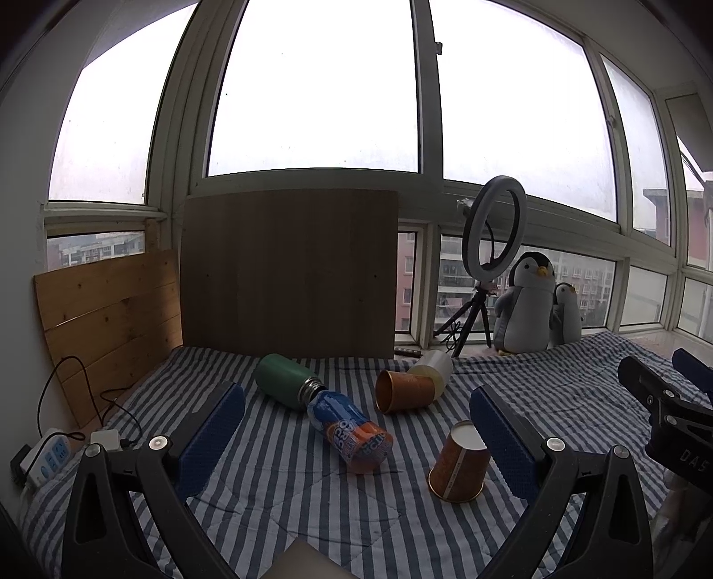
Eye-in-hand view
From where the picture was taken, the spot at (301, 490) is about 0.263 m away.
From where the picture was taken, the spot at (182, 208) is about 0.615 m away.
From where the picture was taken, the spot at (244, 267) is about 0.610 m away.
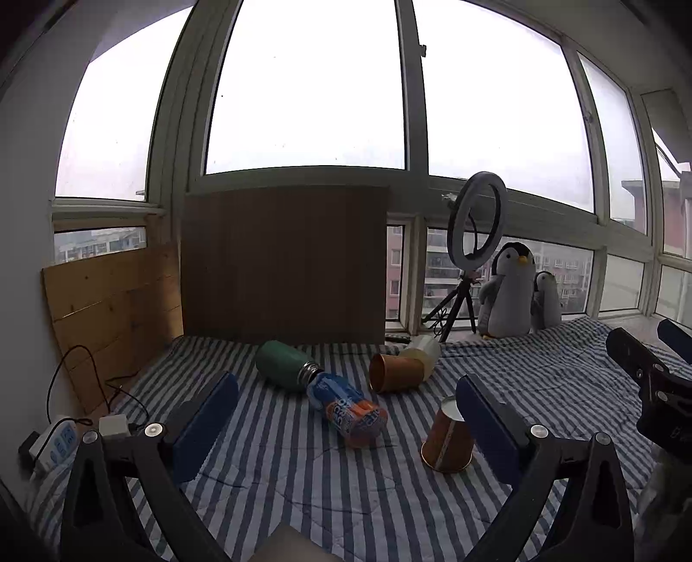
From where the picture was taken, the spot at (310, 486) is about 0.249 m away.
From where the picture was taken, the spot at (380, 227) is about 0.643 m away.
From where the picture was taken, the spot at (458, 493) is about 0.226 m away.
